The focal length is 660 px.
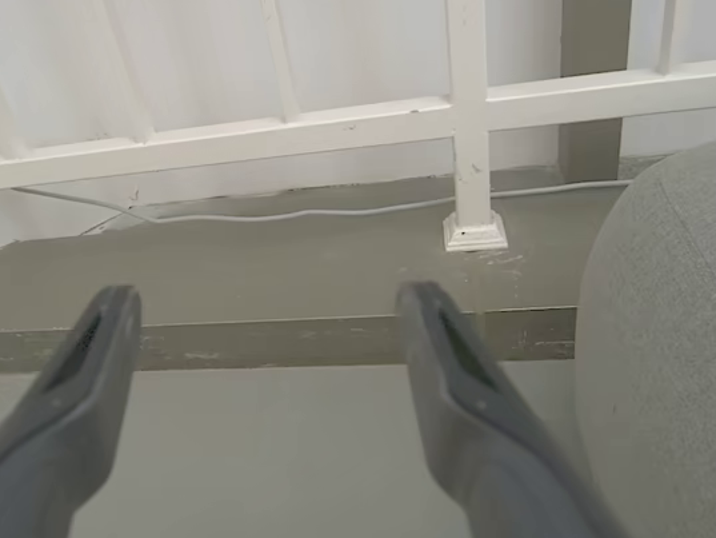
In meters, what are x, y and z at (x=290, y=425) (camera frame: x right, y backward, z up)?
(-0.075, -0.721, -0.172)

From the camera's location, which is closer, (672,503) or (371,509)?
(672,503)

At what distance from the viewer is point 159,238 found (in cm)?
96.4

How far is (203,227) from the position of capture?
38.30 inches

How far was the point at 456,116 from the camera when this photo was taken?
75.1cm

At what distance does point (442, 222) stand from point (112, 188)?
1.802 feet

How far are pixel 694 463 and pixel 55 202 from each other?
97.8 centimetres

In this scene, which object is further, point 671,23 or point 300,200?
point 300,200

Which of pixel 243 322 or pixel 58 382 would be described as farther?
pixel 243 322

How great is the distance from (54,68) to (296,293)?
0.569 metres

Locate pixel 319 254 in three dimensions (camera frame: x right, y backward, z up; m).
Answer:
(-0.052, -0.872, 0.019)

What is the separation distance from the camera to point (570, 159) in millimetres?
949

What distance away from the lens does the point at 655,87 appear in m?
0.722

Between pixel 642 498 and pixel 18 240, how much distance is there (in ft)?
3.216

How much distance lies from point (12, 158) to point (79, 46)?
253 millimetres

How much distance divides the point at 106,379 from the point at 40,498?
1.9cm

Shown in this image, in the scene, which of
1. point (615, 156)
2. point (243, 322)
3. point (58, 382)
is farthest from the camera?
point (615, 156)

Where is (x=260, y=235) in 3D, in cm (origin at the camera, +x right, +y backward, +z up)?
(-13.9, -92.9, 4.7)

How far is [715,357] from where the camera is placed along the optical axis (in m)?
0.334

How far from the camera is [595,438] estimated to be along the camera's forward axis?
1.537 feet

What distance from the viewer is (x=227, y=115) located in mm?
1024

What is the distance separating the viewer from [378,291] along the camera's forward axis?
782mm

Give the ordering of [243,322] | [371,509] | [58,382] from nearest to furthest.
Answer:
1. [58,382]
2. [371,509]
3. [243,322]
